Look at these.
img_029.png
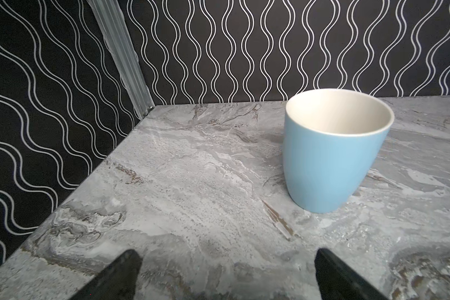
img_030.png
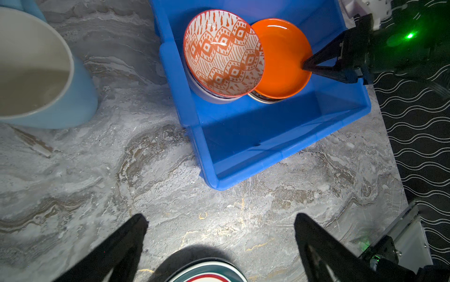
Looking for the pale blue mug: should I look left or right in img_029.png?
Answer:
right
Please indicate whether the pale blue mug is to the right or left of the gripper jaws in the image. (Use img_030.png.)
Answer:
left
